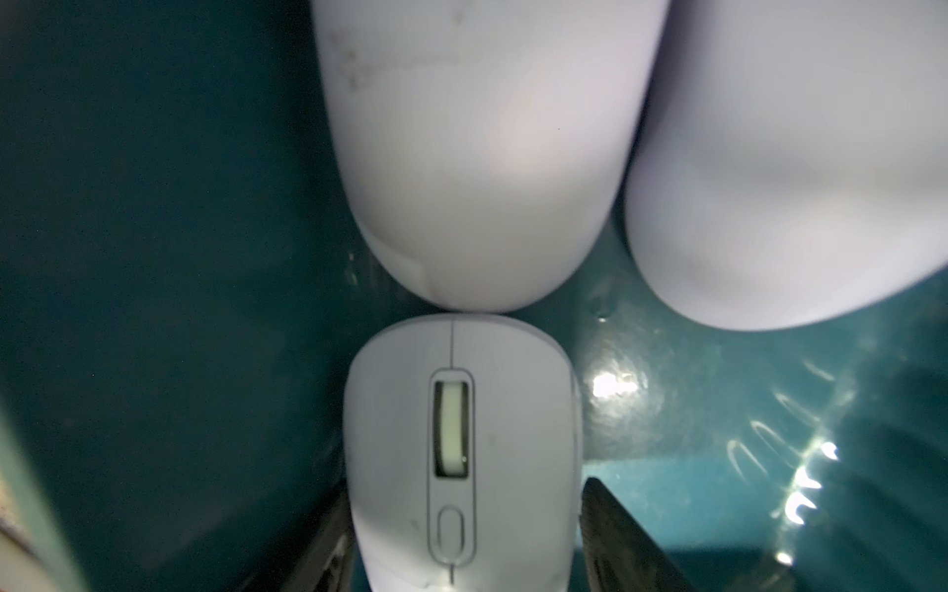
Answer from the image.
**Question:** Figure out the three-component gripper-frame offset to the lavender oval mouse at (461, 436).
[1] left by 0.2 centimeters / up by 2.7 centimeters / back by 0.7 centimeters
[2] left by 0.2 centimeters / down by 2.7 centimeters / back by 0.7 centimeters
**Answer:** 1

